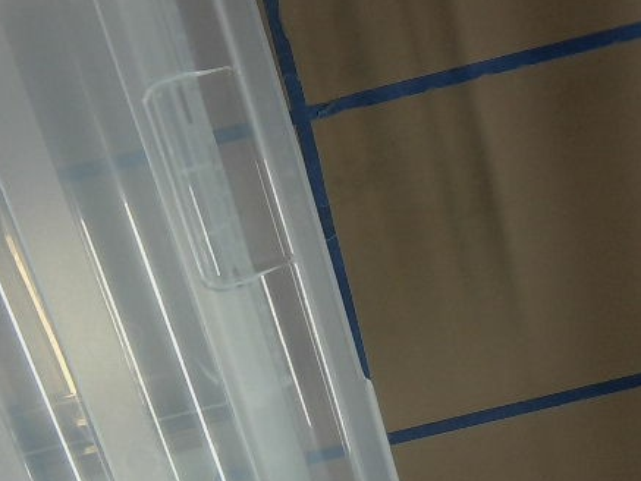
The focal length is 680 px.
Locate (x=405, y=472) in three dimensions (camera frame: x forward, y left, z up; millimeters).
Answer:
(498, -63, -173)

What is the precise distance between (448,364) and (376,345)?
5.4cm

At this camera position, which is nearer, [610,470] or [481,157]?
[481,157]

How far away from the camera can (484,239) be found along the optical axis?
46.8cm

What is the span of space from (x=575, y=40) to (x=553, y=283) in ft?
0.53

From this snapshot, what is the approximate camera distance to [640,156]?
18.12 inches

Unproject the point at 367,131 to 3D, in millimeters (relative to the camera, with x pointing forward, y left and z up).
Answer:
(452, -31, 71)

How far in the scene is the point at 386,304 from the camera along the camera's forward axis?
1.554 feet

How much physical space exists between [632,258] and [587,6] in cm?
17.1

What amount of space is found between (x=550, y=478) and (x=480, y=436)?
0.07m

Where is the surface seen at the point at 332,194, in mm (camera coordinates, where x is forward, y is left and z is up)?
(458, -8, 31)

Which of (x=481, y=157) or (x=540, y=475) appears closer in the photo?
(x=481, y=157)

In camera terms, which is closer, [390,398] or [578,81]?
[578,81]

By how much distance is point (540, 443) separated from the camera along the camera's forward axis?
498 mm

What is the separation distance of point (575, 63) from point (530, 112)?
4.1 cm

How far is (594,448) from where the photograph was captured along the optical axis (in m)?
0.50

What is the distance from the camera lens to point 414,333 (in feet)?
1.57

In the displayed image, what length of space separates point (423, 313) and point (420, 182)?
0.299 ft

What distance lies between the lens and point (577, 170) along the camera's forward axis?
0.46 m

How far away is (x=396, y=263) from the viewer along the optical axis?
46.9 centimetres

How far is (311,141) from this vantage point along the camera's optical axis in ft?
1.48
